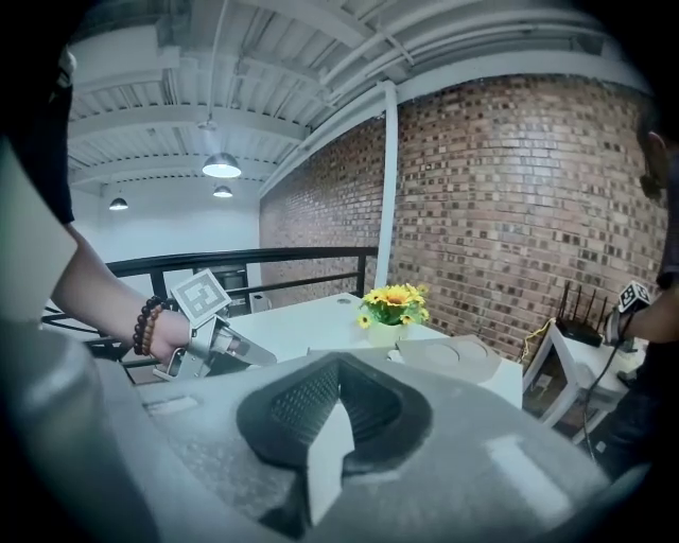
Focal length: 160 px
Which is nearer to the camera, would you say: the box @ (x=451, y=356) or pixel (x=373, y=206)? box @ (x=451, y=356)
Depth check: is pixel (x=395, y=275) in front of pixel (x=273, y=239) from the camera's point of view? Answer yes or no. yes
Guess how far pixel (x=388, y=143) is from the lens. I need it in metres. 1.02
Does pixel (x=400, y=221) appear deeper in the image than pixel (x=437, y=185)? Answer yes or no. yes
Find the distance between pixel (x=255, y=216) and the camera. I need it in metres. 4.77
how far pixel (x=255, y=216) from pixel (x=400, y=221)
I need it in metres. 5.05
